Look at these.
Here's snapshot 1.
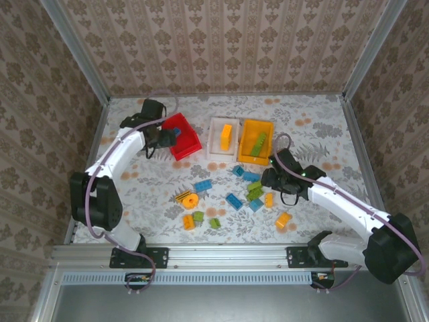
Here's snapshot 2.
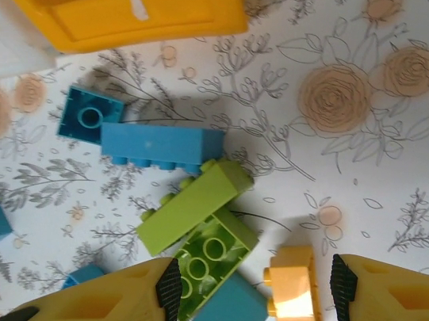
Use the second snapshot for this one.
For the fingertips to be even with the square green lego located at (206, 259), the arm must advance 6.4 centimetres.
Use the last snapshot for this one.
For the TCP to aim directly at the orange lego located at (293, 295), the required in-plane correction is 1.9 centimetres to the right and 5.4 centimetres down.
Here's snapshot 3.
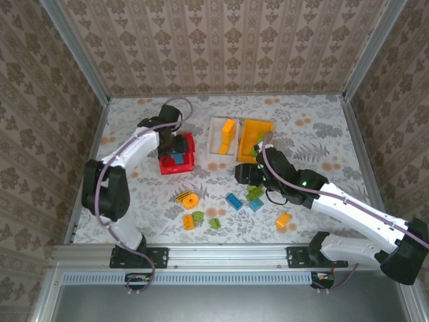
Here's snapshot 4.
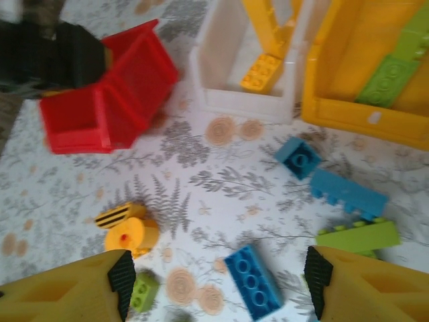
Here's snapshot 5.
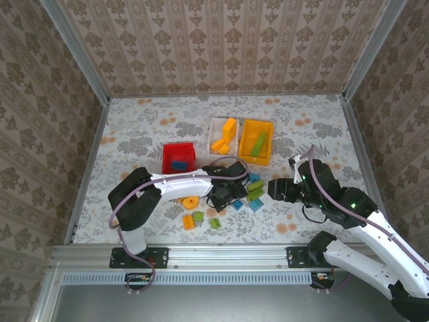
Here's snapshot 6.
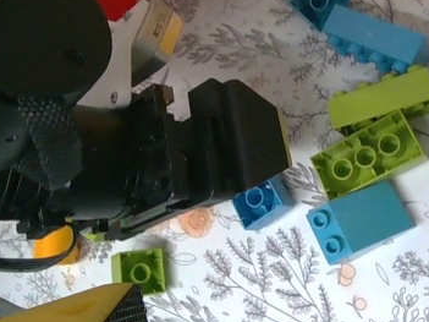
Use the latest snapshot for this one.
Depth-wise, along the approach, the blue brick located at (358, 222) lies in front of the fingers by 15.2 centimetres.
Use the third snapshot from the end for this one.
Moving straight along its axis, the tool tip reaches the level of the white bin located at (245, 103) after 21.9 centimetres.
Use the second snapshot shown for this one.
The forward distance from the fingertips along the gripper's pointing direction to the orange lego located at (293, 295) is 3.7 centimetres.
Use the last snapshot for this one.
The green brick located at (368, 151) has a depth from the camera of 29.2 centimetres.
